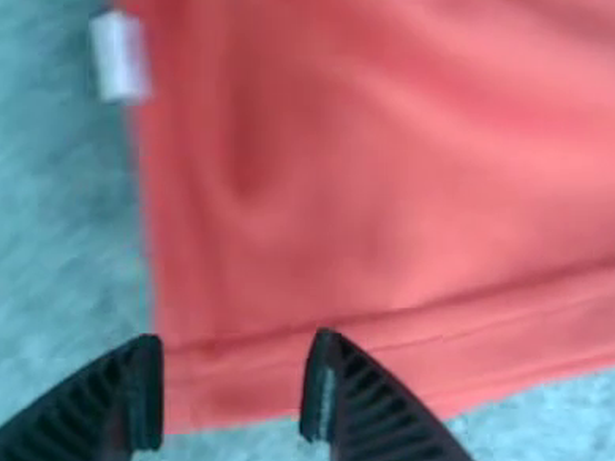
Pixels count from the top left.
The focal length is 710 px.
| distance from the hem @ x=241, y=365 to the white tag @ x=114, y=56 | 0.070 meters |
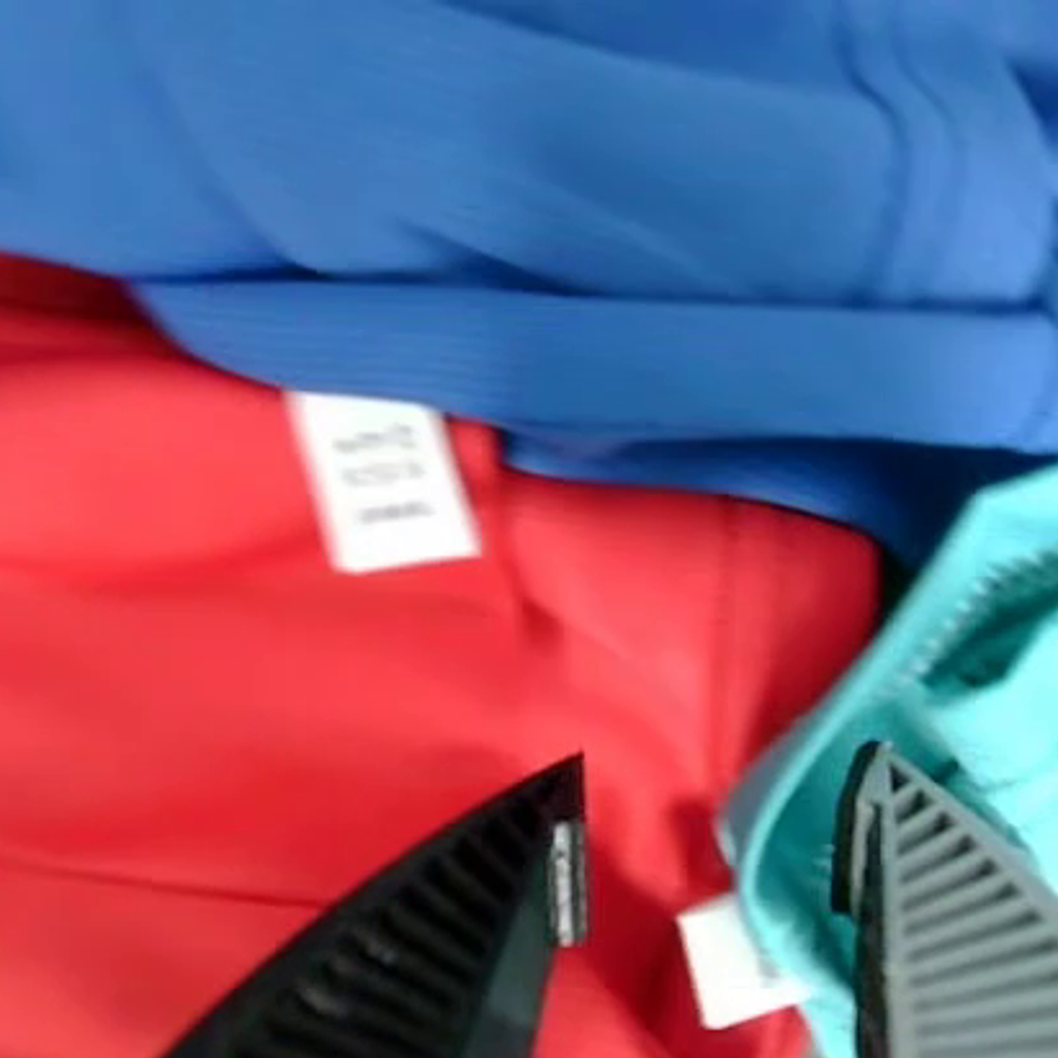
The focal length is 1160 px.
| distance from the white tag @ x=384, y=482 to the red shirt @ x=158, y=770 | 0.043 meters |
